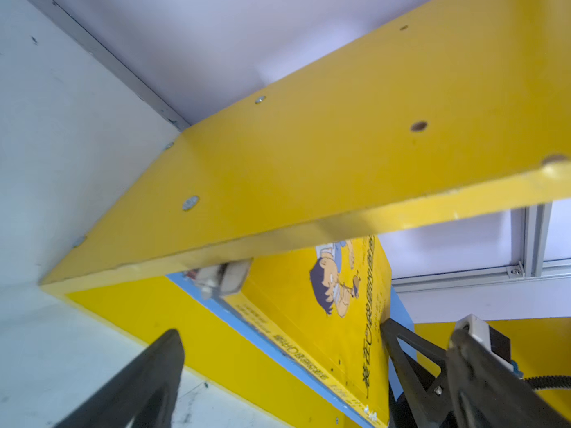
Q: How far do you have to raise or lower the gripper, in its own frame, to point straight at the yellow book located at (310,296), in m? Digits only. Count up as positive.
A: -0.051
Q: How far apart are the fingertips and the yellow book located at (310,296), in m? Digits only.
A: 0.088
